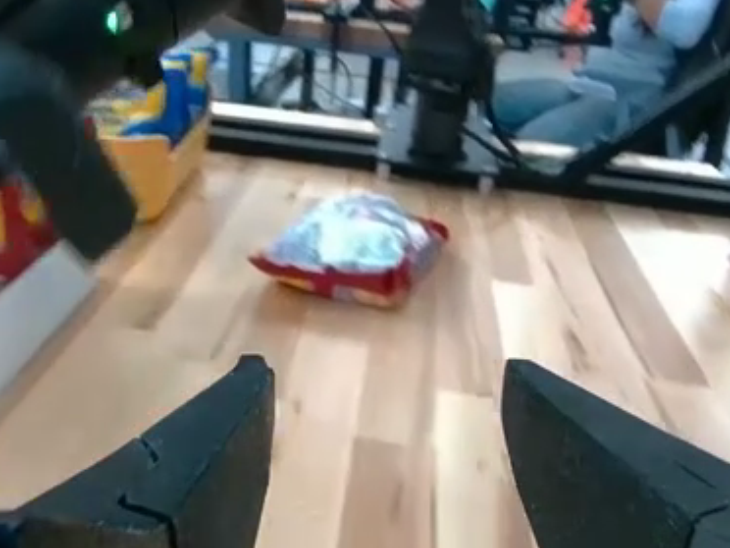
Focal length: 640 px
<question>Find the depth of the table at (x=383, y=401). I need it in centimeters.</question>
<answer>36.6cm</answer>
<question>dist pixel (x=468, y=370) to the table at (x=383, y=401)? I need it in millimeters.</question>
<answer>65mm</answer>
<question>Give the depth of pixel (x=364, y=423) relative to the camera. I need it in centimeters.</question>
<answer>34.7cm</answer>
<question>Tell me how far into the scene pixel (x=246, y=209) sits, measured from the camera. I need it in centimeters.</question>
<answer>57.3cm</answer>
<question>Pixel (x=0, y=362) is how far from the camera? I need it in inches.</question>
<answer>12.8in</answer>
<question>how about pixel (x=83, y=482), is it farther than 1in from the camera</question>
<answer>Yep</answer>
